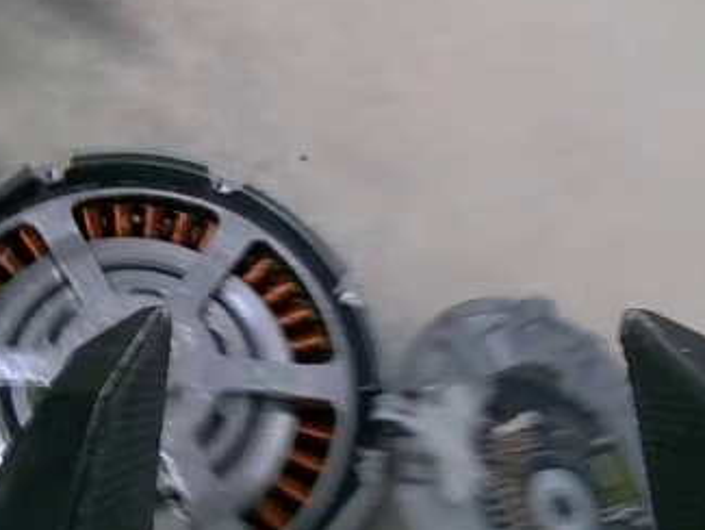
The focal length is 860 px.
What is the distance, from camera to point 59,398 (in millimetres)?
80

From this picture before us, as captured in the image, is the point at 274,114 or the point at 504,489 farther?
the point at 274,114

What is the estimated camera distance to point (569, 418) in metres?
0.164

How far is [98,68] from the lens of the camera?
206 mm

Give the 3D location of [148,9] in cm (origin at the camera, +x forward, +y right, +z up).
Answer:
(22.2, -5.4, 6.8)

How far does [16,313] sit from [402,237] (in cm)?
9.4

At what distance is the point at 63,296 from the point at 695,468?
10.2 centimetres

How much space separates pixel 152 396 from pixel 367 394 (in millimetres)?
65

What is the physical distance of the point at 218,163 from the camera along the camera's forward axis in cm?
20.2

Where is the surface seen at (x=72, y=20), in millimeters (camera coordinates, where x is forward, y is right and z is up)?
(212, -71, 62)

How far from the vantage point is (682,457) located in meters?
0.090

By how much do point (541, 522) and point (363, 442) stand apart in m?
0.033

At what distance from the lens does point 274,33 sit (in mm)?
232

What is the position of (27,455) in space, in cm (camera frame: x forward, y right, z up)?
(7.4, -2.8, -1.7)

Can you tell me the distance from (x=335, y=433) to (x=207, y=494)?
0.079ft

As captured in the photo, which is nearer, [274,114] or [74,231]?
[74,231]

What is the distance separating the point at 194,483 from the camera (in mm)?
141

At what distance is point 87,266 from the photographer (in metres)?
0.147

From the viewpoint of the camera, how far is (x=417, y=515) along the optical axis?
5.84 inches

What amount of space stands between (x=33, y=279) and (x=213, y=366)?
34 millimetres
